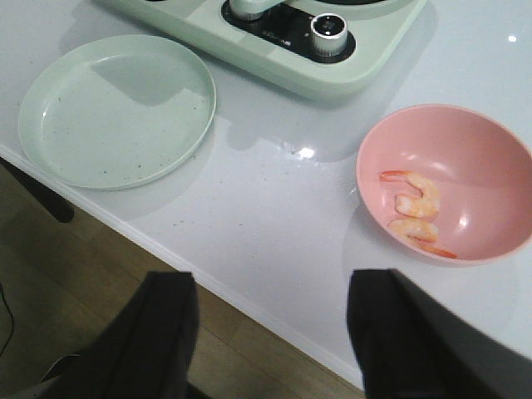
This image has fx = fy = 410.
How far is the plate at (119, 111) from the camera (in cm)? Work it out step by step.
Physical size ≈ 18.3 cm
Edges: (20, 112), (214, 112)
Size in pixels = 214 - 20 = 194 px
Distance = focal length · physical size / size in pixels = 410 · 18.3 / 194 = 38.7 cm
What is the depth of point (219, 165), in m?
0.379
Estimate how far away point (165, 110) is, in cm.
40.7
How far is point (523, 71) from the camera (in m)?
0.428
